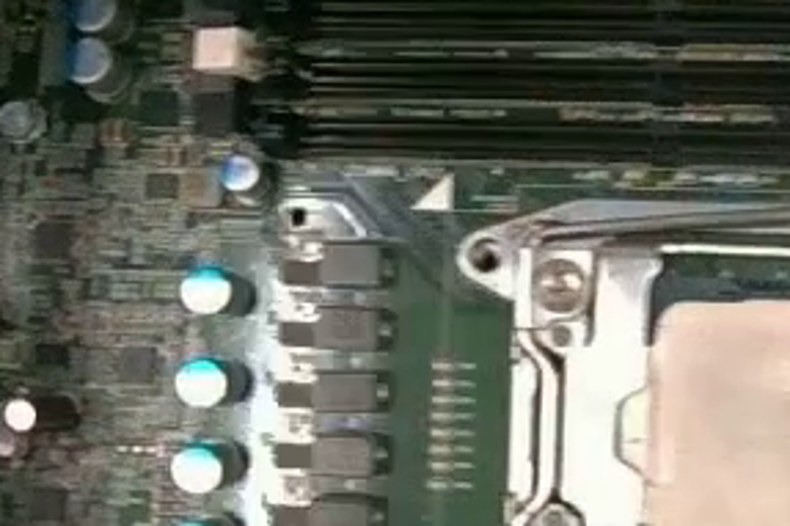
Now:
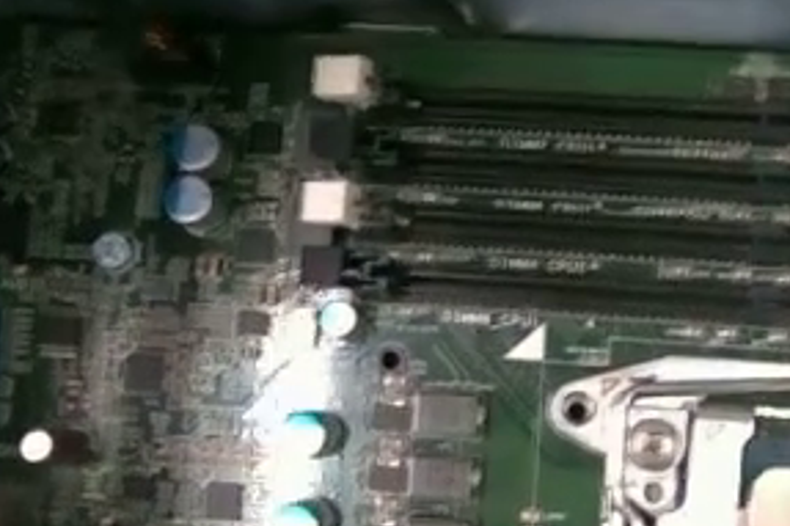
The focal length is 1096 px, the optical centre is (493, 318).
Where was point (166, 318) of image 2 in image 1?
[73, 185]
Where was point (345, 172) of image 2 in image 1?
[244, 26]
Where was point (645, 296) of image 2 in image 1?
[552, 140]
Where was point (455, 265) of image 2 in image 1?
[360, 118]
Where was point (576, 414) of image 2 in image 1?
[484, 261]
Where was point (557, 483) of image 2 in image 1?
[467, 330]
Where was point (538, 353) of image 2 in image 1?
[445, 203]
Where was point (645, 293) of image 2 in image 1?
[552, 137]
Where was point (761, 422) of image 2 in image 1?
[668, 260]
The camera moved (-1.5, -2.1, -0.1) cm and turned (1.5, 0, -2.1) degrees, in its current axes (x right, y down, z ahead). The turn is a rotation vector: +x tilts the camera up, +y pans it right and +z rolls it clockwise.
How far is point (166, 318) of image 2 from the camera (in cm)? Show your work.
In image 1: (73, 185)
Lens distortion: small
Corrected for the turn = (73, 185) rotated by (-1.5, 0, 2.1) degrees = (79, 199)
Shift in y = 199 - 318 = -119 px
Pixels from centre = 199 - 318 = -119 px
Depth = (focal length × move down - pixels from centre × move ahead) / shift = (1096 × (-2.1) - (-119) × (-0.1)) / (-119) = (-2301.6 - 11.9) / (-119) = -2313.5 / (-119) = 19.4 cm
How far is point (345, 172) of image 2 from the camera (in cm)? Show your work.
In image 1: (244, 26)
Lens distortion: small
Corrected for the turn = (244, 26) rotated by (-1.5, 0, 2.1) degrees = (256, 48)
Shift in y = 48 - 172 = -124 px
Pixels from centre = 48 - 318 = -270 px
Depth = (focal length × move down - pixels from centre × move ahead) / shift = (1096 × (-2.1) - (-270) × (-0.1)) / (-124) = (-2301.6 - 27) / (-124) = -2328.6 / (-124) = 18.8 cm
